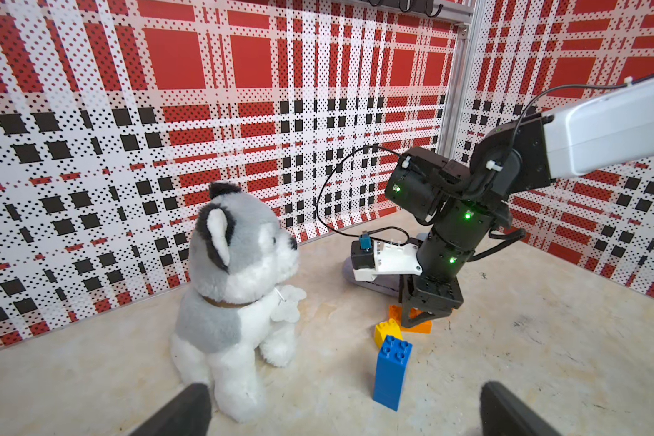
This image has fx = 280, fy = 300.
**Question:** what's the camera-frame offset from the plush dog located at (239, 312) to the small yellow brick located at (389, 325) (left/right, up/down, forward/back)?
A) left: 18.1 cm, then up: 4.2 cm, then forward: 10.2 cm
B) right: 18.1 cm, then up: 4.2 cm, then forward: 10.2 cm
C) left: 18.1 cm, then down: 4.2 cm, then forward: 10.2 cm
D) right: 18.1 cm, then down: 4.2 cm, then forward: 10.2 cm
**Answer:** D)

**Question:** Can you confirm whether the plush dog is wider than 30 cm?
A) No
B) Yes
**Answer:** A)

